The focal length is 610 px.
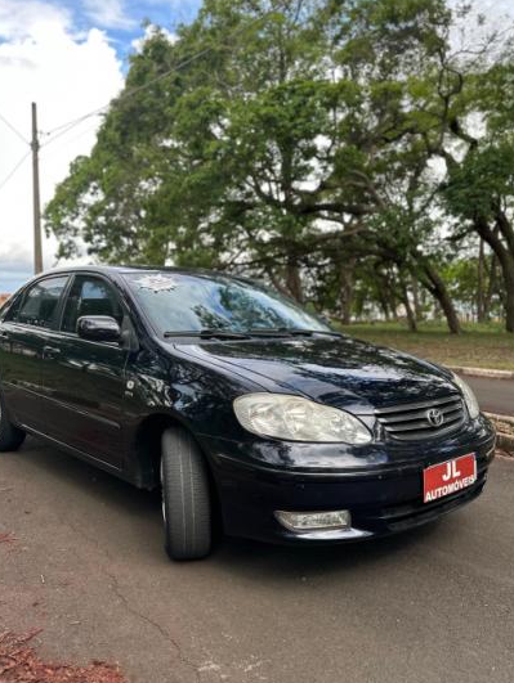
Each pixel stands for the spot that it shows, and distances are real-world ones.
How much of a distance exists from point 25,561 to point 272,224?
50.2 ft

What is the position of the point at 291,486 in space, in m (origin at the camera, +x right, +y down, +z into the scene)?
(0.15, 0.63, 2.64)

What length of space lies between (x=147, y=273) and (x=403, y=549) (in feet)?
7.61

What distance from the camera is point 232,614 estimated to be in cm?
260

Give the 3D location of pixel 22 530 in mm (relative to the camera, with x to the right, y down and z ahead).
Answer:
(-1353, 1093, 3507)

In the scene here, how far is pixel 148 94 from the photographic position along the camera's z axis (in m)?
23.5

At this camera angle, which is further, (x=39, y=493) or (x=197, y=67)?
(x=197, y=67)

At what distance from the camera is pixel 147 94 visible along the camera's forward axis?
2352 cm

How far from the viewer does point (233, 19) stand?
70.2 feet

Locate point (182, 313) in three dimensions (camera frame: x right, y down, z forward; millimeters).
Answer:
(-455, -172, 3731)

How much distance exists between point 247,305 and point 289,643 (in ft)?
7.43

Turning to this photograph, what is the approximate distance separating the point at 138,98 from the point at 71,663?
957 inches

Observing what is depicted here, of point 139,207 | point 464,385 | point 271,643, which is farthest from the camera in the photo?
point 139,207

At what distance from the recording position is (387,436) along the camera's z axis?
279cm

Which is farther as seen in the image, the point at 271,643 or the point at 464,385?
the point at 464,385

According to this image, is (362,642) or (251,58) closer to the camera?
(362,642)

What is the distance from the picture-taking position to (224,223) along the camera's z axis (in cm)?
1927

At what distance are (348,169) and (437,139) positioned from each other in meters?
4.44

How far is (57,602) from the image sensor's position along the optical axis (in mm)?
2692

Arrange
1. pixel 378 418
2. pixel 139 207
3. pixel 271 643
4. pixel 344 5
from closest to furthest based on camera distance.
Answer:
1. pixel 271 643
2. pixel 378 418
3. pixel 344 5
4. pixel 139 207

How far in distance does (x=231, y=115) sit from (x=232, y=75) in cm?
495

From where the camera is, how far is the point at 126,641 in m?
2.40

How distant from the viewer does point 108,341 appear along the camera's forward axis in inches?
141
